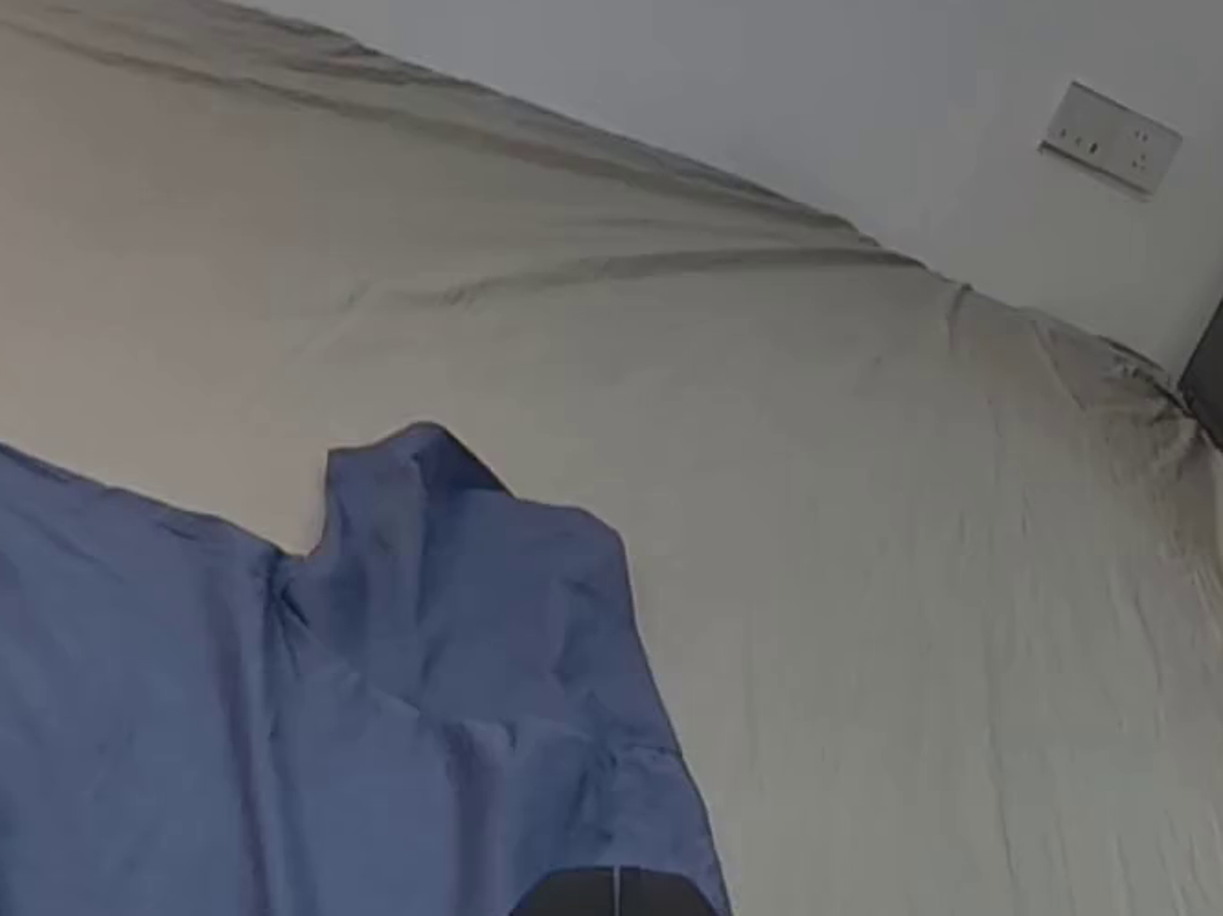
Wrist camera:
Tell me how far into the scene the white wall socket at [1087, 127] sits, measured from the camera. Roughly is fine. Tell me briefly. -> The camera is 123 centimeters from the white wall socket at [1087, 127].
